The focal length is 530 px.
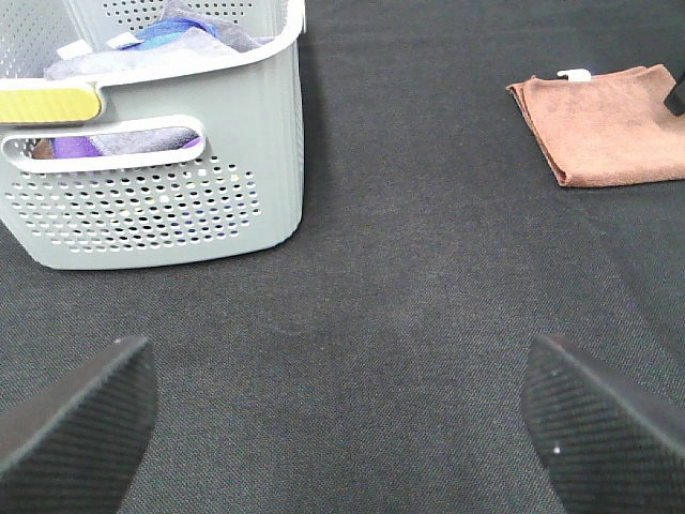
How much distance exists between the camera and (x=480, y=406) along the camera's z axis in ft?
1.152

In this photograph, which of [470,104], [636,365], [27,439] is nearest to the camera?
[27,439]

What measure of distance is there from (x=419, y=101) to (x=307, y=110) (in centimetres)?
11.9

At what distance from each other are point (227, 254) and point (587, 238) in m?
0.295

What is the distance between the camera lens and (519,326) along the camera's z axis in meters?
0.389

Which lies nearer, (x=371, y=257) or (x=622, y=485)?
(x=622, y=485)

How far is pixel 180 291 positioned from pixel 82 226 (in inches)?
3.34

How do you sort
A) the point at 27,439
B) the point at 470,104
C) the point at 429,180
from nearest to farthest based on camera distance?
the point at 27,439, the point at 429,180, the point at 470,104

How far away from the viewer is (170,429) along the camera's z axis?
34.6 centimetres

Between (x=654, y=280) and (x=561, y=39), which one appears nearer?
(x=654, y=280)

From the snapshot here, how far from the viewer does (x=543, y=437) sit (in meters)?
0.108

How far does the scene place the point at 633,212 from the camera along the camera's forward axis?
0.458 metres

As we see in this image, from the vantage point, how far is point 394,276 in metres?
0.417

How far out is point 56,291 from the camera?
1.363 ft

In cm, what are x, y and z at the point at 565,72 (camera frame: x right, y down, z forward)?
(24.5, -17.6, 58.1)

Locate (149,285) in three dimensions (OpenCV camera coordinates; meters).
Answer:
(-0.151, 0.041, 0.419)

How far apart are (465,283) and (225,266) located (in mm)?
191

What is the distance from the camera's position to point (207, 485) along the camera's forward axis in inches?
12.75

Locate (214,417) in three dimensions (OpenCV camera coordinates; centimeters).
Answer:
(-8.3, 12.1, 35.2)

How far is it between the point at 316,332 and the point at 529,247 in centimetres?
18.8

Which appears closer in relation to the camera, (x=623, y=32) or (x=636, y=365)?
(x=636, y=365)

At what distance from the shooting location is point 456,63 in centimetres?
60.7

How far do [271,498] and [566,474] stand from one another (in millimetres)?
260
